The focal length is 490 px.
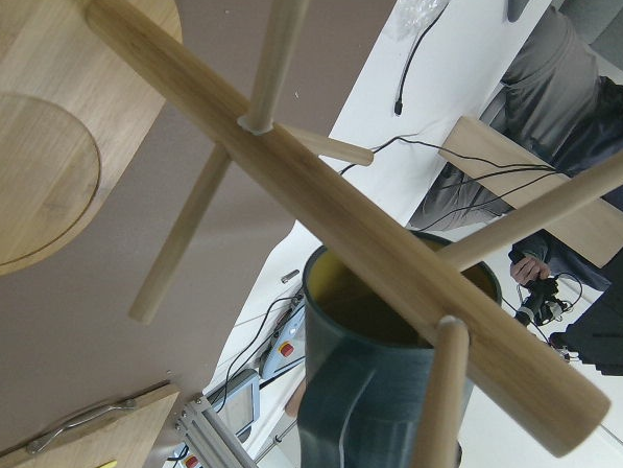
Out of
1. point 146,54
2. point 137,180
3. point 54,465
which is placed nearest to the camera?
point 146,54

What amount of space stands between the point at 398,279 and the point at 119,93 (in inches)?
8.59

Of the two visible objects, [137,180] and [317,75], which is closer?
[137,180]

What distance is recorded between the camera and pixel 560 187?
6.70 inches

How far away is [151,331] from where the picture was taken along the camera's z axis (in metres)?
0.507

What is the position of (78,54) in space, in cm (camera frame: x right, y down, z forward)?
(-12.3, -9.4, 25.8)

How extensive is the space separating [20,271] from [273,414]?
4.330 feet

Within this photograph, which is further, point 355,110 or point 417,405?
point 355,110

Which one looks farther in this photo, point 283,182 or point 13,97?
point 13,97

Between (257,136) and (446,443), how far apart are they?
0.426 feet

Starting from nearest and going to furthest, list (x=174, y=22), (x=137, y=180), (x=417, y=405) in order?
(x=417, y=405) → (x=174, y=22) → (x=137, y=180)

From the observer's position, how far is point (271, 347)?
107.3cm

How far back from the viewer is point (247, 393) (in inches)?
43.87

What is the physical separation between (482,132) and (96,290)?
845 millimetres

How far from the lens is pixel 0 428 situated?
1.423 ft

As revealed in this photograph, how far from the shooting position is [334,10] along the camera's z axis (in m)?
0.389

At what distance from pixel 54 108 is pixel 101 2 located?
0.213 ft

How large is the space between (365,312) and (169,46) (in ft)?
0.491

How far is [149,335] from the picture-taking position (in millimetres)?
508

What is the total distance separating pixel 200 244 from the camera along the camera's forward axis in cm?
46.6

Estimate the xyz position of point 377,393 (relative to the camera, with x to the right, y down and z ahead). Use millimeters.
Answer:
(25, 60, 183)

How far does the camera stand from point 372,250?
16.7 cm

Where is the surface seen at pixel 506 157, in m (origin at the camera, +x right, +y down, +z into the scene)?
(0.395, -0.155, 0.980)
